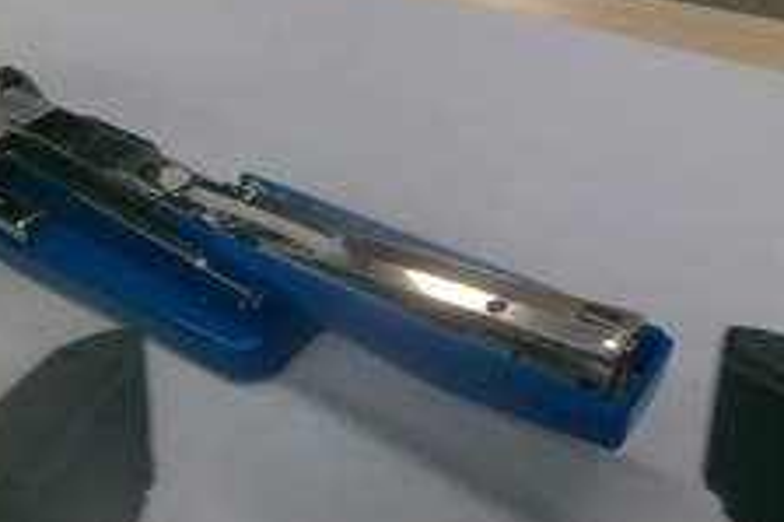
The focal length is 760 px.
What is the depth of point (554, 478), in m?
0.162
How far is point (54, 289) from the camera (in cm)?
21.7
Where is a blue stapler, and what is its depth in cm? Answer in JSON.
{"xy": [229, 264], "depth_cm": 18.3}
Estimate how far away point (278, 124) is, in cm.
27.9
